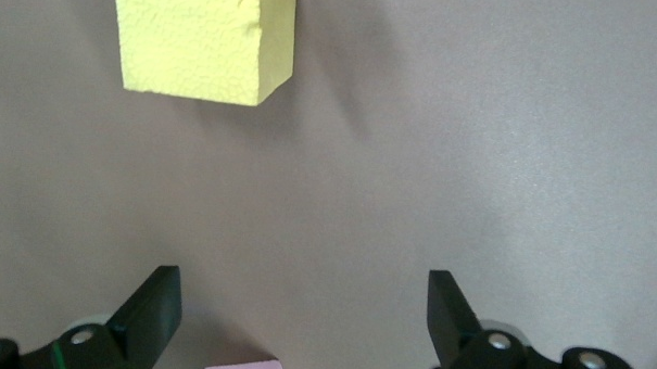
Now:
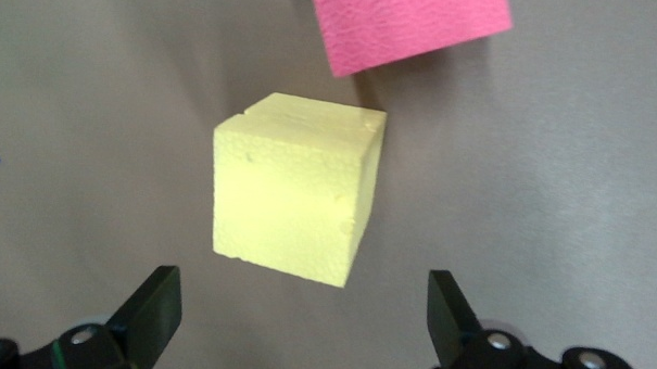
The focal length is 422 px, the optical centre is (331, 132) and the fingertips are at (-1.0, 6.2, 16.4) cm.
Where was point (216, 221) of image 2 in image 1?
[123, 52]
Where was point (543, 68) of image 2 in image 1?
out of view
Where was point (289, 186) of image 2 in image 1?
out of view
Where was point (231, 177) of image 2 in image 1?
out of view
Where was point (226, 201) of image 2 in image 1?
[130, 26]
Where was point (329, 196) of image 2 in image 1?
[232, 1]
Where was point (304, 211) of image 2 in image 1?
[210, 23]
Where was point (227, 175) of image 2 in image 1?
out of view
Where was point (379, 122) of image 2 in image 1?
out of view
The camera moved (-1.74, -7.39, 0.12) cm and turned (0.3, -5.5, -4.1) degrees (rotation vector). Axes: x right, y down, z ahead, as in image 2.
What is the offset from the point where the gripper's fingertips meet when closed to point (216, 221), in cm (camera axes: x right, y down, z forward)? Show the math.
Match in image 1: (123, 52)
Lens distortion: small
Corrected for the turn = (123, 52) rotated by (-0.3, 5.5, 4.1) degrees = (177, 45)
Shift in y = 45 − 221 = -176 px
Pixels from centre = 45 − 132 = -87 px
Depth = (focal length × move down − pixels from centre × move ahead) / shift = (422 × (-7.39) − (-87) × 0.12) / (-176) = (-3118.58 − (-10.44)) / (-176) = -3108.14 / (-176) = 17.7 cm
Right of the camera = (x − centre x) × depth / focal length = (216 − 331) × 17.7 / 422 = -4.8 cm
Down from the camera = (y − centre y) × depth / focal length = (221 − 132) × 17.7 / 422 = 3.7 cm
From the fingertips = (right, down, depth) − fingertips = (-4.8, 3.7, 17.7) − (-1.0, 6.2, 16.4) = (-3.8, -2.5, 1.3) cm
Between the fingers? no
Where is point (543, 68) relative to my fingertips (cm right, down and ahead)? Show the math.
Match in image 1: out of view, so can't triangulate
Depth by eye ≈ 18.4 cm
Right of the camera = (x − centre x) × depth / focal length = (543 − 331) × 18.4 / 422 = 9.2 cm
Down from the camera = (y − centre y) × depth / focal length = (68 − 132) × 18.4 / 422 = -2.8 cm
From the fingertips = (right, down, depth) − fingertips = (9.2, -2.8, 18.4) − (-1.0, 6.2, 16.4) = (10.2, -9.0, 2.0) cm
Between the fingers? no
